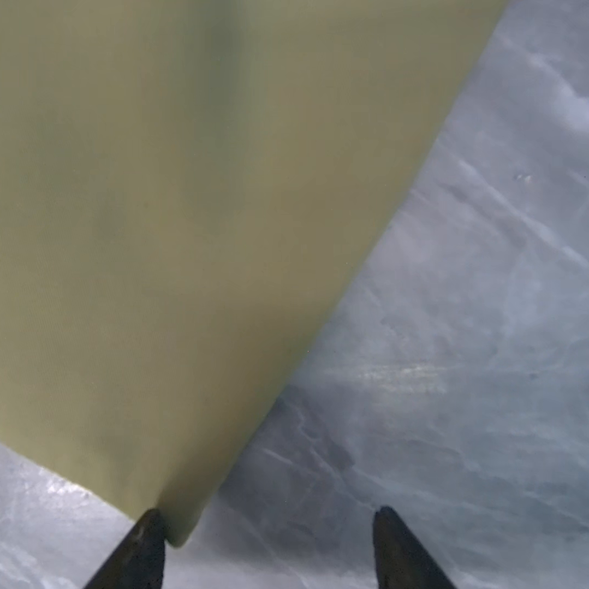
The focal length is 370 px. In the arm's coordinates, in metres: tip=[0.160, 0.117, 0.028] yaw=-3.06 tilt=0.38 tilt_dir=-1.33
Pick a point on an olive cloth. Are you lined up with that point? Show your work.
Olive cloth: at (79, 201)
Where the gripper would land: (268, 486)
Error right in the image ≈ -0.052 m
Error up in the image ≈ 0.079 m
Image right, in the arm's axes = (cos(yaw), sin(yaw)) = (cos(-3.06), sin(-3.06)) = (-0.997, -0.082)
Image up, in the arm's axes = (-sin(yaw), cos(yaw)) = (0.082, -0.997)
Move = error right · image right + error up · image up = -0.052 · (-0.997, -0.082) + 0.079 · (0.082, -0.997) = (0.058, -0.074) m
Goal = tip + move = (0.160, 0.117) + (0.058, -0.074) = (0.218, 0.043) m
Distance to move = √(0.058² + (-0.074)²) = 0.094 m
Lined up (within 0.02 m)? 0.094 ≥ 0.02, so no
